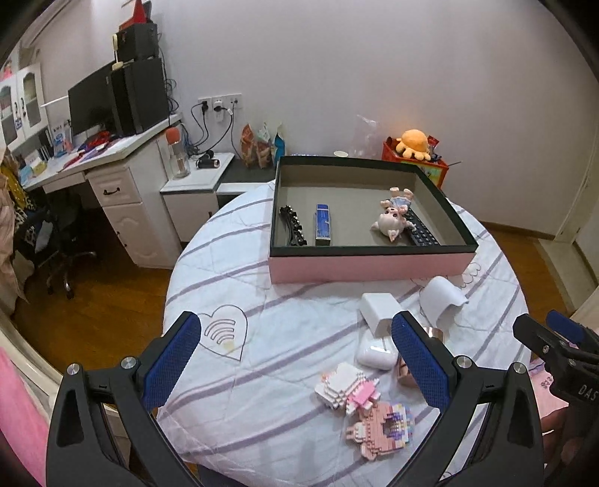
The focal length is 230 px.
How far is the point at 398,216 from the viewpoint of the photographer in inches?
12.08

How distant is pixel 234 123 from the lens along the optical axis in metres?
1.11

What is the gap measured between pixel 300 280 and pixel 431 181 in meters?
0.30

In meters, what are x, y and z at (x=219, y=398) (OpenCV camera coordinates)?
(-0.070, 0.144, 0.177)

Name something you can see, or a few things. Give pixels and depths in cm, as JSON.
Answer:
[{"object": "pig doll", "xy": [393, 221], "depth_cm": 30.4}, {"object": "white desk", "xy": [112, 187], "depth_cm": 77.4}, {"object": "black hair clip", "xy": [292, 225], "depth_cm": 33.1}, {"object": "blue lighter", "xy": [323, 225], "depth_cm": 32.4}, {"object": "white earbud case", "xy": [376, 356], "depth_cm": 19.7}]

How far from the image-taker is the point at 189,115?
1.06m

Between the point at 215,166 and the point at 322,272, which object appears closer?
the point at 322,272

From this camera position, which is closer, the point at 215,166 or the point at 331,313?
the point at 331,313

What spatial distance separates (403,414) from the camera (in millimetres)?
146

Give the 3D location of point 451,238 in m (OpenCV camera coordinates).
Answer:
(0.251, -0.014, 0.306)

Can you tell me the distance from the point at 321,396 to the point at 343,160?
15.05 inches

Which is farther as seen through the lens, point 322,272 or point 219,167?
point 219,167

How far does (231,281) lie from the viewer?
276mm

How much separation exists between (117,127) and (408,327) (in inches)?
50.23

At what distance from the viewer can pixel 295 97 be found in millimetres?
1002

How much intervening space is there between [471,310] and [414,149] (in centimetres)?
99.2

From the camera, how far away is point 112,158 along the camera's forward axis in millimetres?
675

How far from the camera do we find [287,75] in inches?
36.15
